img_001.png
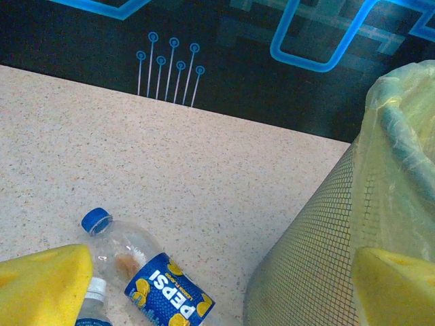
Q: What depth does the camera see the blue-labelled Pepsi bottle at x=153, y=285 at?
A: 257 mm
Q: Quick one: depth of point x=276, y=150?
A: 535 mm
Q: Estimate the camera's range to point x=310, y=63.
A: 487 mm
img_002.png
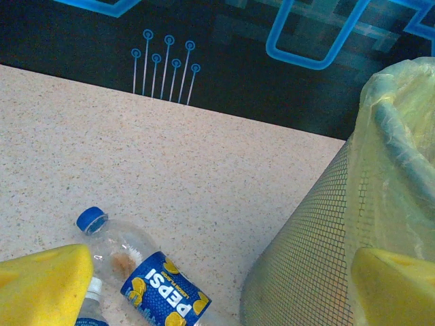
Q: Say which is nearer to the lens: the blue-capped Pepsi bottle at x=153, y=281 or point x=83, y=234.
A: the blue-capped Pepsi bottle at x=153, y=281
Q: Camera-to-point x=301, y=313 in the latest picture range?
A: 188 mm
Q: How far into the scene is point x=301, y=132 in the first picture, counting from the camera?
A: 603 mm
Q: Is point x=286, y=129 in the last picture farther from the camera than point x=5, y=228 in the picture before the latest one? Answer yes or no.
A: yes
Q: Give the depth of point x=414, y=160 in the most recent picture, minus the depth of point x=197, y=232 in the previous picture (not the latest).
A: -263 mm
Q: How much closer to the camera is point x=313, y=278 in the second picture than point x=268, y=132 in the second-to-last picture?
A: 389 mm
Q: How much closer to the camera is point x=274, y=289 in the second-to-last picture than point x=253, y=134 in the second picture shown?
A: 304 mm
